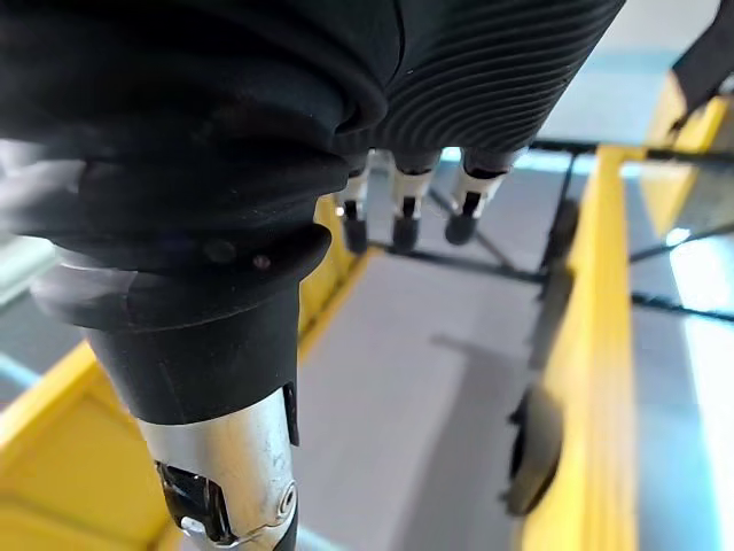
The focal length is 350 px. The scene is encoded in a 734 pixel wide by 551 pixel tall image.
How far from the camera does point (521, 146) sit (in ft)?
0.361

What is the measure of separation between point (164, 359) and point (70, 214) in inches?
1.15

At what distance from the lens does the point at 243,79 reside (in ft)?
0.159

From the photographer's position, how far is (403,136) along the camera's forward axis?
0.327 ft

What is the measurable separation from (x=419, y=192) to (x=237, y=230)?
0.123 m

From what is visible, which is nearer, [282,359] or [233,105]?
[233,105]

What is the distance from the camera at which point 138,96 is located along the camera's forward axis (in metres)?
0.045

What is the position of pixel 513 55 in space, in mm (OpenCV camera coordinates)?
(31, -48, 72)

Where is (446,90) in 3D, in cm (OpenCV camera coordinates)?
(2.0, -4.6, 8.1)

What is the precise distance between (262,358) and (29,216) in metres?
0.043

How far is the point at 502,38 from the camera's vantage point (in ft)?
0.225

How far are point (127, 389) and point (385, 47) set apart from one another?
79mm

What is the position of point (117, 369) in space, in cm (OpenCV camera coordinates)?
(-4.6, 1.5, 6.6)

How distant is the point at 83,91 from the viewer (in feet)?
0.142

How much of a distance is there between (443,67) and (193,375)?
81 millimetres

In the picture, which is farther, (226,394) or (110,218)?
(226,394)

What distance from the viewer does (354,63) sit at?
58mm

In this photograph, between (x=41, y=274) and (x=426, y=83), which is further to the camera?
(x=426, y=83)

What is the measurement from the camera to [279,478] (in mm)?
89

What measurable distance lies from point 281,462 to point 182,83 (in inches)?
3.22

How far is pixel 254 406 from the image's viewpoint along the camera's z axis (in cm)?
7.7
